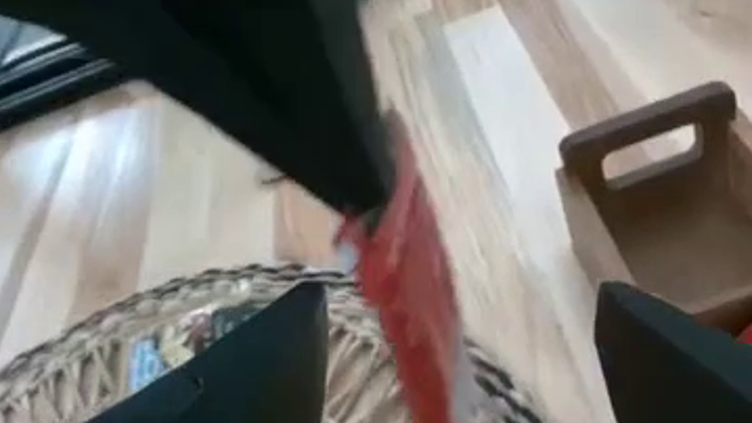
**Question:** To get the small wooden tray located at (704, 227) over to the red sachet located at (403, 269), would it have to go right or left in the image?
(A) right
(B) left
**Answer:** B

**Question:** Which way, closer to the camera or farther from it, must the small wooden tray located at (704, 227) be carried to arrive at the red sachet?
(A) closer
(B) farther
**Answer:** A

